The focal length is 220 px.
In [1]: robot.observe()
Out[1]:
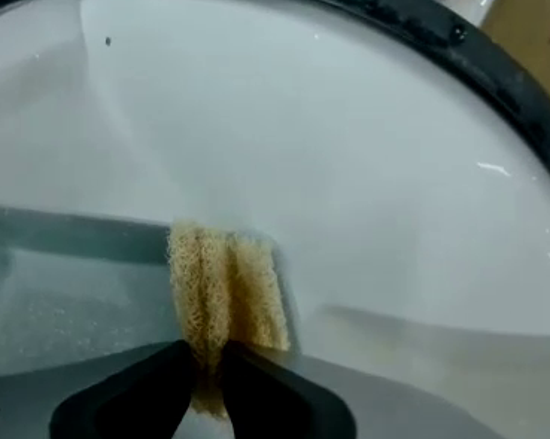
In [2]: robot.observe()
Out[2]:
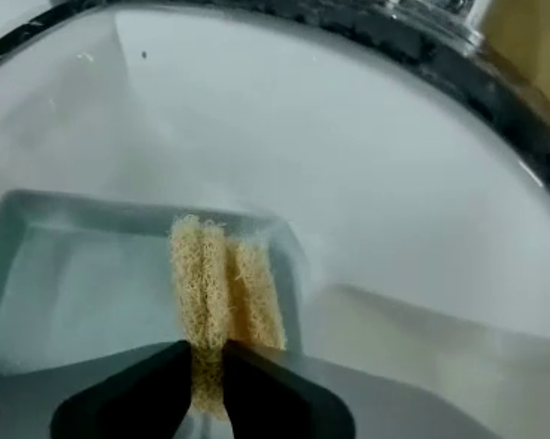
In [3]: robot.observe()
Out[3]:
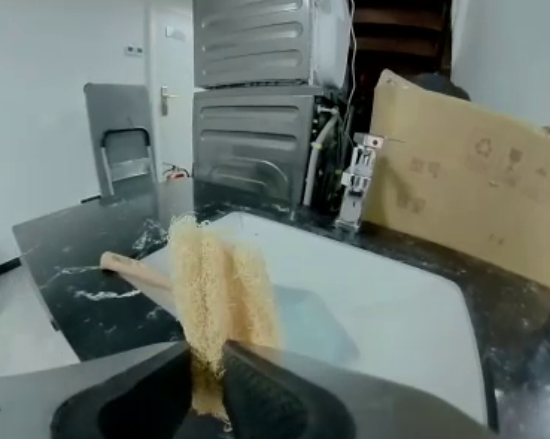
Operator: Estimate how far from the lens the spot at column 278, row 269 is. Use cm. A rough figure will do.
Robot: 48 centimetres
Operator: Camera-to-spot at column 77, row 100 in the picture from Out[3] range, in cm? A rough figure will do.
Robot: 131 centimetres
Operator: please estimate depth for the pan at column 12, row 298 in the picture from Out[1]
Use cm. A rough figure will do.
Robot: 6 centimetres
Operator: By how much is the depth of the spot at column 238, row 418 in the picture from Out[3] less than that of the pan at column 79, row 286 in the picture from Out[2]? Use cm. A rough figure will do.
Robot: 2 centimetres
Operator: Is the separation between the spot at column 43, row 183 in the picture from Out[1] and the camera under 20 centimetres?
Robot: yes
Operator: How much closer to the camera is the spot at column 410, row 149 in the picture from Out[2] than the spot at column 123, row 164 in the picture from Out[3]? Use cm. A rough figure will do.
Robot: 167 centimetres
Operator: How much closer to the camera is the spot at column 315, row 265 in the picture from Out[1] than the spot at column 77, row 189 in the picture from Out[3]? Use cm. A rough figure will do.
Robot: 137 centimetres
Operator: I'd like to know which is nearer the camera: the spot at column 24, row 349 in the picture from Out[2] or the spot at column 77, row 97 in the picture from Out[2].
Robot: the spot at column 24, row 349 in the picture from Out[2]
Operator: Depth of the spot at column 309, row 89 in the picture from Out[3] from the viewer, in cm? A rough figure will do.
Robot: 68 centimetres
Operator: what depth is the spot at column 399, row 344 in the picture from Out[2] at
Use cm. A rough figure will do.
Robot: 14 centimetres
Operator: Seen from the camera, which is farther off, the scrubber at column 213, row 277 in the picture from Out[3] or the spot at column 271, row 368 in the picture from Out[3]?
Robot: the scrubber at column 213, row 277 in the picture from Out[3]
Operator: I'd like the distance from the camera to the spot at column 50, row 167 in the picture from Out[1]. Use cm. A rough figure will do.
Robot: 9 centimetres
